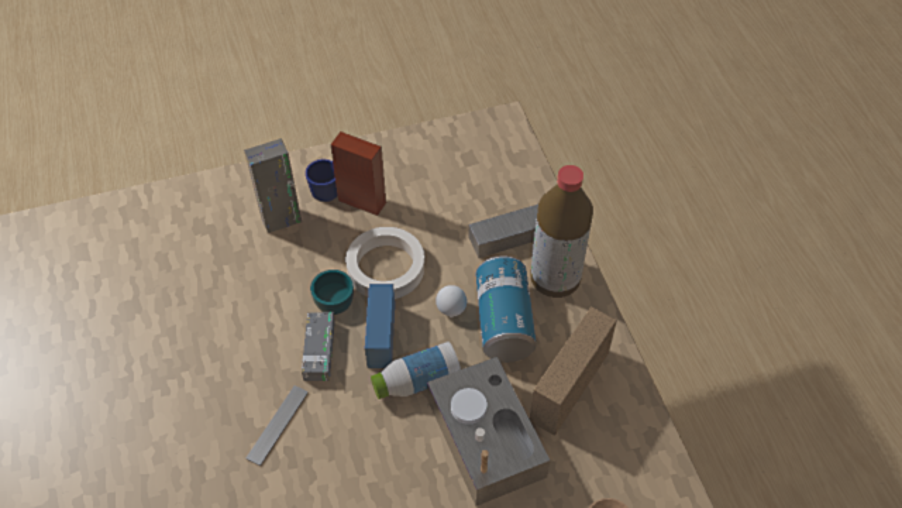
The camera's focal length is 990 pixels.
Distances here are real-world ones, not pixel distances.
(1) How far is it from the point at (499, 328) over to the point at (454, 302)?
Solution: 8.3 cm
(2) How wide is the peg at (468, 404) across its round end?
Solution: 4.1 cm
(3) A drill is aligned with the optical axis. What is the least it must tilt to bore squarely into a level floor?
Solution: 36°
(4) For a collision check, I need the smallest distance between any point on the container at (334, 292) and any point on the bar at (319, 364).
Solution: 0.7 cm
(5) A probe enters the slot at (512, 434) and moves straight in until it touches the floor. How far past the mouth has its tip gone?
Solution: 2.7 cm
